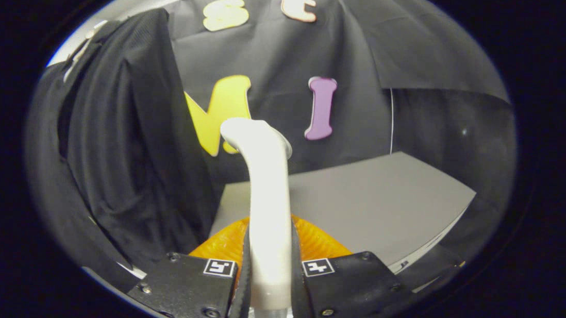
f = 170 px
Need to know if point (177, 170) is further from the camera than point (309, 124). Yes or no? no
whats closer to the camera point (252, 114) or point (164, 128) point (164, 128)
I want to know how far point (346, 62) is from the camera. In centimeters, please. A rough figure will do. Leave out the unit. 57
